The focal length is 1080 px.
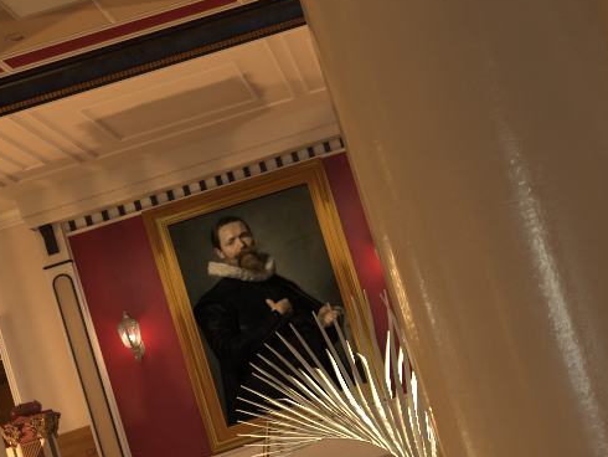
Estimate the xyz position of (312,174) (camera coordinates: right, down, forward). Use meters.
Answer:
(0.14, -0.73, 15.11)

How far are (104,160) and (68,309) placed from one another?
6.85 ft

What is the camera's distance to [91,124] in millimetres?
13287

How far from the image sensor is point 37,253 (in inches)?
619

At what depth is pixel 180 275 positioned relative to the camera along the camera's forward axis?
597 inches

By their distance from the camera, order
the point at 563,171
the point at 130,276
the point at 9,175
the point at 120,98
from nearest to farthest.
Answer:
the point at 563,171
the point at 120,98
the point at 9,175
the point at 130,276

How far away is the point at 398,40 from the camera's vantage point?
1097mm

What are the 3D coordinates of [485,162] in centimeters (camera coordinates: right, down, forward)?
(18, -7, 105)

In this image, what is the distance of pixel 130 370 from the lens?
1507cm

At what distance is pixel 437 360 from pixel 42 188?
14.5 meters

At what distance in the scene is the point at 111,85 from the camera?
1219 centimetres

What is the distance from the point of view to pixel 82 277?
1536 centimetres

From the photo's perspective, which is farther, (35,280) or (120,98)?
(35,280)

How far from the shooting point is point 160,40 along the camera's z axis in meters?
10.9

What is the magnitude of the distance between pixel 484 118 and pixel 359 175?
0.18m

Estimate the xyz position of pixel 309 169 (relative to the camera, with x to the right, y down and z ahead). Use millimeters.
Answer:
(105, -794, 15127)

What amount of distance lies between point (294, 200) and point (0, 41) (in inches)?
223

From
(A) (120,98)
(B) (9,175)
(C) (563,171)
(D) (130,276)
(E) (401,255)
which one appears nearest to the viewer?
(C) (563,171)

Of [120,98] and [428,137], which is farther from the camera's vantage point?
[120,98]

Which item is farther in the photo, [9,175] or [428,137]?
[9,175]

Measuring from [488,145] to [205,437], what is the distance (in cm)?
1413

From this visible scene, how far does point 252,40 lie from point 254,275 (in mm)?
4834

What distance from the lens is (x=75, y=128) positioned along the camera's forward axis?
13.3m
